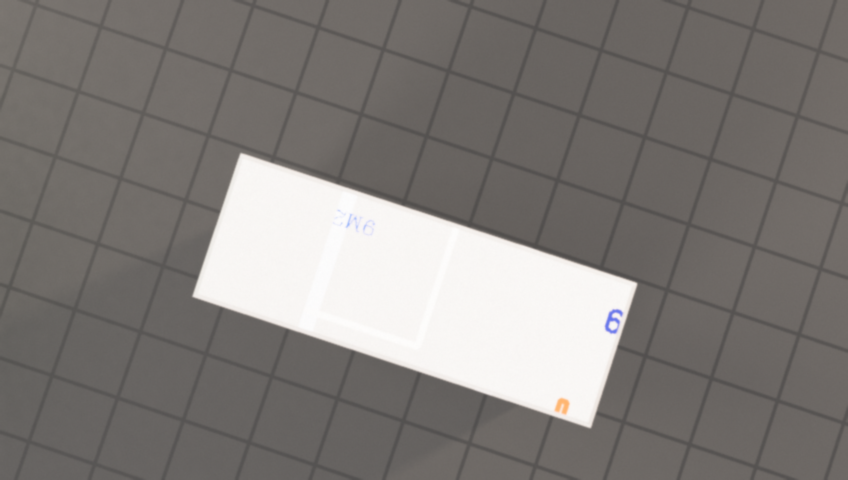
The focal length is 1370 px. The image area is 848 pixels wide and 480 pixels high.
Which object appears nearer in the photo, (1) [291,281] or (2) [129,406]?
(1) [291,281]

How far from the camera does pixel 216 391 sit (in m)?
0.322

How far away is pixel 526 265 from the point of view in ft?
0.760

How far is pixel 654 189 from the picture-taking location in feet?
1.061

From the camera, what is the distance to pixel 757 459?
32.1 cm

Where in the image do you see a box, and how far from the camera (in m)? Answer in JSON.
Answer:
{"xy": [415, 290], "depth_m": 0.231}

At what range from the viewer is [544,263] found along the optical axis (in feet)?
0.760

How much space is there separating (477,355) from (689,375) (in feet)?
0.347

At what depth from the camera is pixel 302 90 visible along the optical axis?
1.065 feet

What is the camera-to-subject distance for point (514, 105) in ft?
1.064

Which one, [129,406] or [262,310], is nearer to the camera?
[262,310]

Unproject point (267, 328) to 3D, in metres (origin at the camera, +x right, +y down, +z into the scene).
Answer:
(-0.037, 0.021, 0.322)

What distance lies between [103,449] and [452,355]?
0.124 m

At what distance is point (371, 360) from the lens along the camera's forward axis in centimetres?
32.2

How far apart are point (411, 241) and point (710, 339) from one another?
0.116m

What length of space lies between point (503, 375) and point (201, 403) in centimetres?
11.3

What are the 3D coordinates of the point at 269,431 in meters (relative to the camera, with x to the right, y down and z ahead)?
(-0.036, 0.045, 0.321)

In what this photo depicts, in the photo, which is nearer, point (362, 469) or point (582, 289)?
point (582, 289)
